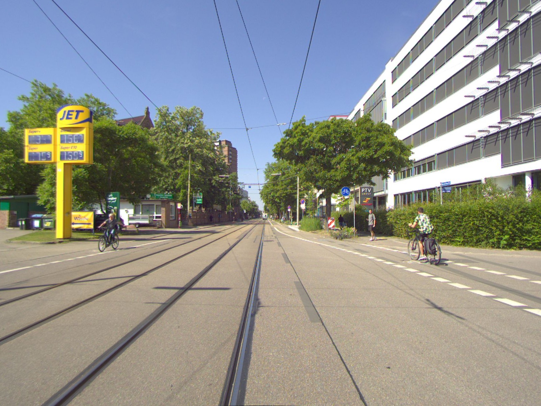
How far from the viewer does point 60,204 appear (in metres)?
19.8

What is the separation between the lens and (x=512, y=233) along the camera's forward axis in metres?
13.8

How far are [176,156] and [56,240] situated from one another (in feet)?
144

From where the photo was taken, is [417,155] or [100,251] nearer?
[100,251]

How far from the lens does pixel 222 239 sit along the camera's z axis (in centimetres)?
1822

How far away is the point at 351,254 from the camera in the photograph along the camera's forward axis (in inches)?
422

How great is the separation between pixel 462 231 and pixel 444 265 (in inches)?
315

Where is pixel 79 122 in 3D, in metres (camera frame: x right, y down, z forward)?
(-11.65, -4.67, 20.00)

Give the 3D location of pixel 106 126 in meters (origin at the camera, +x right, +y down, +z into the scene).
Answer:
(-13.38, -5.99, 26.90)

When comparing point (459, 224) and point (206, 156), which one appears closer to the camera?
point (459, 224)

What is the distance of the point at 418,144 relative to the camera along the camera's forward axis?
3625 cm

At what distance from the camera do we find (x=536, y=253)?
36.0ft

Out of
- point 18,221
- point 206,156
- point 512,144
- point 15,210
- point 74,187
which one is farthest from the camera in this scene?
point 206,156

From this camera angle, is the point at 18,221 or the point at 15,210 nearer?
the point at 18,221

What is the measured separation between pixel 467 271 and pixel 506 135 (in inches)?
802

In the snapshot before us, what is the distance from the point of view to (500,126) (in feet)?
77.6

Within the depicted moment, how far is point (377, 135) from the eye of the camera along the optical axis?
22348 millimetres

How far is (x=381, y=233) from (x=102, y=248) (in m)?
15.1

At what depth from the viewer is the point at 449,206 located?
626 inches

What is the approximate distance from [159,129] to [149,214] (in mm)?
30426

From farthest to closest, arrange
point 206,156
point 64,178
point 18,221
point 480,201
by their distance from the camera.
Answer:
1. point 206,156
2. point 18,221
3. point 64,178
4. point 480,201

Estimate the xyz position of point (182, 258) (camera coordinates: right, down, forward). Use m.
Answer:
(-2.76, 1.69, 10.39)

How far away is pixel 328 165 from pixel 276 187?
40390 millimetres
